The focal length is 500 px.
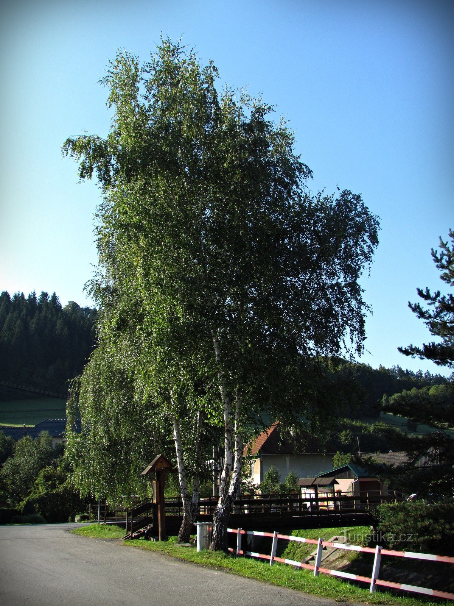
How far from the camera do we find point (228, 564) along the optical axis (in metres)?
12.3

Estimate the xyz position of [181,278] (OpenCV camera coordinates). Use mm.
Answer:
(-1326, -710, 14508)

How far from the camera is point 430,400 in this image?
1564 cm

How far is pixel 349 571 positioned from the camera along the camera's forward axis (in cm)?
1925

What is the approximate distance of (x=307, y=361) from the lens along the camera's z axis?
1552cm

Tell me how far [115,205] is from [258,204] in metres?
4.52

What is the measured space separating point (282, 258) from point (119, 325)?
636 cm

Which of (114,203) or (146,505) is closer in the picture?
(114,203)

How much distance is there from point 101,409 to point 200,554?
10.8 meters

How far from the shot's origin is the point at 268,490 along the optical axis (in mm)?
34094

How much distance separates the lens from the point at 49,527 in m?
30.1

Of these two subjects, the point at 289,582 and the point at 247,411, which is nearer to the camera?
the point at 289,582

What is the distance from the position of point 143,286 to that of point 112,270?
5796 millimetres

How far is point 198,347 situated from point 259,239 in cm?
375

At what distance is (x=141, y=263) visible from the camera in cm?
1491

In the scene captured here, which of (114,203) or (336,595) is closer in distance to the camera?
(336,595)

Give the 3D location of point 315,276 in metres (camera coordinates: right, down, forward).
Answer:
(2.79, -0.83, 15.77)

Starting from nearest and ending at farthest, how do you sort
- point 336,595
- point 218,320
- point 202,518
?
point 336,595
point 218,320
point 202,518

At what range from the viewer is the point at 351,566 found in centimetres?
1961

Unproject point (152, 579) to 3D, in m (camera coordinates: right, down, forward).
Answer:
(-1.58, 5.88, 10.62)

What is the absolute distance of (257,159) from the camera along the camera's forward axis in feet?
52.7

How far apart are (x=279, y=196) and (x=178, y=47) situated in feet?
21.2

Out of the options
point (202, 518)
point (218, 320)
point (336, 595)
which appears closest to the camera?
point (336, 595)
